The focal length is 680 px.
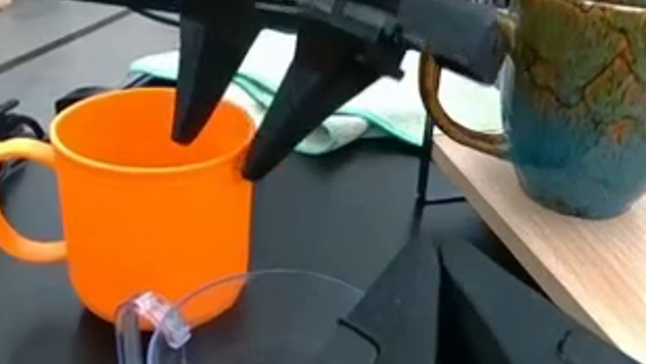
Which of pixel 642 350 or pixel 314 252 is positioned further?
pixel 314 252

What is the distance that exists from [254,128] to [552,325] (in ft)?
0.797

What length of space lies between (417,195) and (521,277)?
9.6 cm

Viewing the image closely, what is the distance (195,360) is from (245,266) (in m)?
0.072

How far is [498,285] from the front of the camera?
0.084 meters

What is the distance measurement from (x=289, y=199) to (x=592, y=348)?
36.9 cm

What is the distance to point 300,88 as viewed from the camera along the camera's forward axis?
27.6 cm

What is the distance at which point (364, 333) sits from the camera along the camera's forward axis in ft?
0.235

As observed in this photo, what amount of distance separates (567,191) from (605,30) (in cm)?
8.8

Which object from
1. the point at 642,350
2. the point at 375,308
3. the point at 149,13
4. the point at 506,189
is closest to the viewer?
the point at 375,308

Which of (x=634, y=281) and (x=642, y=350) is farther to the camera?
(x=634, y=281)

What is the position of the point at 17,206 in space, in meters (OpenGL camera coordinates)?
(-0.179, -0.014, -0.409)

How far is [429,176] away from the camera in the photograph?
47.0cm

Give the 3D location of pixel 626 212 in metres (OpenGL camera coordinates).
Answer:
(0.162, -0.016, -0.350)

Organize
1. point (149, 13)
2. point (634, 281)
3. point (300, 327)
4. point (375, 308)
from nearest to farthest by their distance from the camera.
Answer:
point (375, 308) < point (634, 281) < point (300, 327) < point (149, 13)

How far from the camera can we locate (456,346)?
0.086 meters

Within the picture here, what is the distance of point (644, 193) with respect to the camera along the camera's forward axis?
334 millimetres

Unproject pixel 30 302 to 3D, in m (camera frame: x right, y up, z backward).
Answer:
(-0.140, -0.058, -0.337)

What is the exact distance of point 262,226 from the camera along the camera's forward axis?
0.405m

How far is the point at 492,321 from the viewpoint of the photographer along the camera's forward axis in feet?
0.245

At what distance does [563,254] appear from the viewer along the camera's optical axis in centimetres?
31.3

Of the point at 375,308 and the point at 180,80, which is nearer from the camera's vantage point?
the point at 375,308

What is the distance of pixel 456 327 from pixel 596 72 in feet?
0.774
